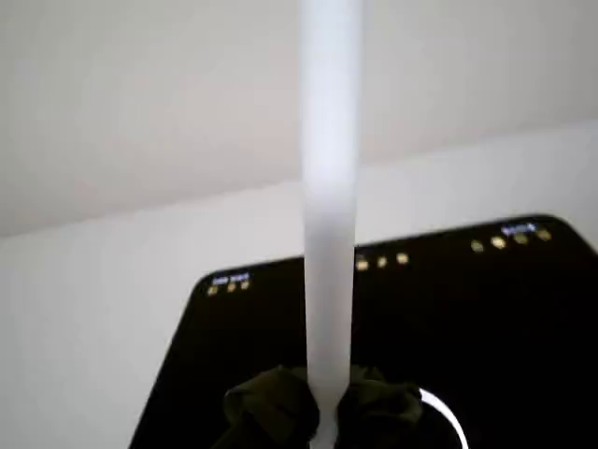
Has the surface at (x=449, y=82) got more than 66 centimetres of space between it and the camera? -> no
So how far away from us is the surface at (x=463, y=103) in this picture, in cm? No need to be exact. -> 29 centimetres
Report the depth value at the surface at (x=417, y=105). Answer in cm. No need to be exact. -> 29 centimetres
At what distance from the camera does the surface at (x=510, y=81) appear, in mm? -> 279 millimetres
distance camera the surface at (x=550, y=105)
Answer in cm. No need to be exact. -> 28 centimetres
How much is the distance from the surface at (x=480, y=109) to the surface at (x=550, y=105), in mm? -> 60 millimetres
